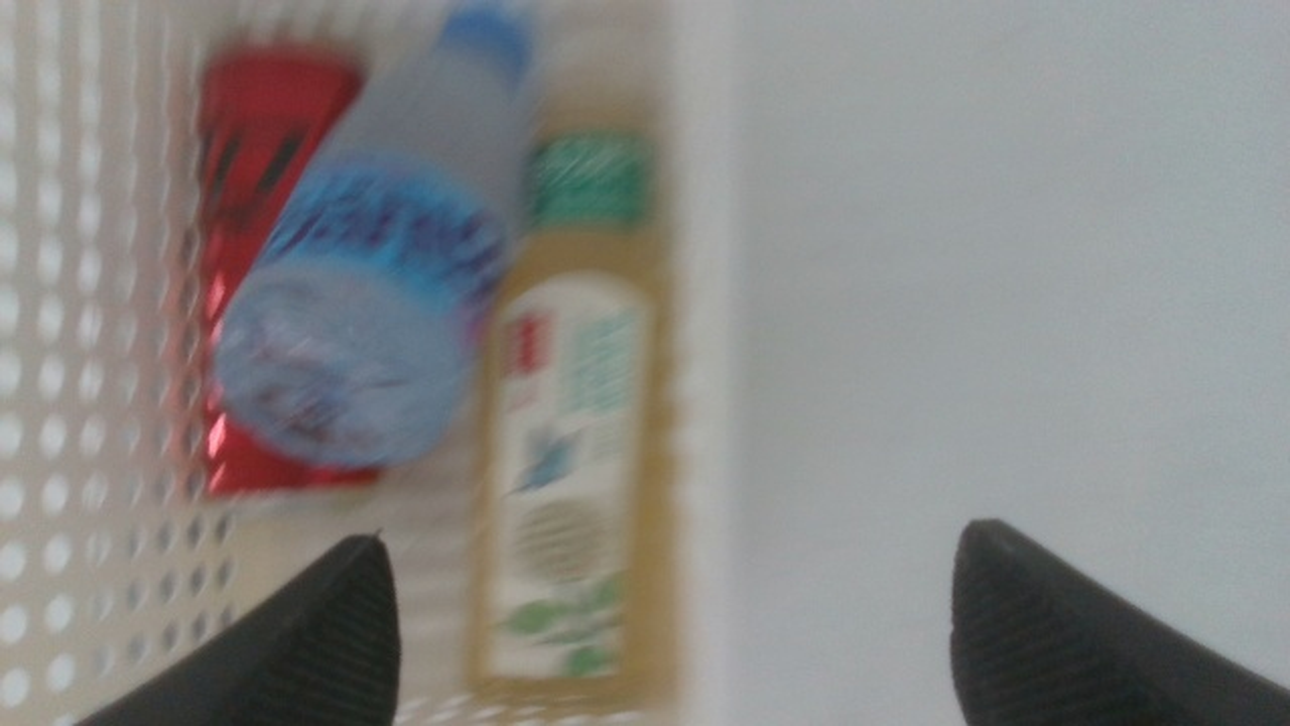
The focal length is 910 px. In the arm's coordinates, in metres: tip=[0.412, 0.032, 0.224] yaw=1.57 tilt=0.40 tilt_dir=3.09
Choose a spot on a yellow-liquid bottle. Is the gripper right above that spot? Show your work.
Yellow-liquid bottle: at (565, 464)
Spot straight below the gripper: (649, 470)
Error right in the picture ~ -0.027 m
Error up in the picture ~ 0.007 m
Picture right, in the arm's axes = (cos(yaw), sin(yaw)) = (cos(1.57), sin(1.57)) = (0.001, 1.000)
Picture up, in the arm's axes = (-sin(yaw), cos(yaw)) = (-1.000, 0.001)
Move = error right * picture right + error up * picture up = -0.027 * (0.001, 1.000) + 0.007 * (-1.000, 0.001) = (-0.007, -0.027) m
New position = tip + move = (0.412, 0.032) + (-0.007, -0.027) = (0.405, 0.005) m
Distance to move = sqrt((-0.007)**2 + (-0.027)**2) = 0.028 m
Lined up (within 0.02 m)? 0.028 >= 0.02, so no
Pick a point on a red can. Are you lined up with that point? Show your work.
Red can: at (265, 182)
Spot straight below the gripper: (649, 470)
Error right in the picture ~ -0.119 m
Error up in the picture ~ 0.099 m
Picture right, in the arm's axes = (cos(yaw), sin(yaw)) = (cos(1.57), sin(1.57)) = (0.001, 1.000)
Picture up, in the arm's axes = (-sin(yaw), cos(yaw)) = (-1.000, 0.001)
Move = error right * picture right + error up * picture up = -0.119 * (0.001, 1.000) + 0.099 * (-1.000, 0.001) = (-0.099, -0.119) m
New position = tip + move = (0.412, 0.032) + (-0.099, -0.119) = (0.313, -0.087) m
Distance to move = sqrt((-0.099)**2 + (-0.119)**2) = 0.155 m
Lined up (within 0.02 m)? 0.155 >= 0.02, so no
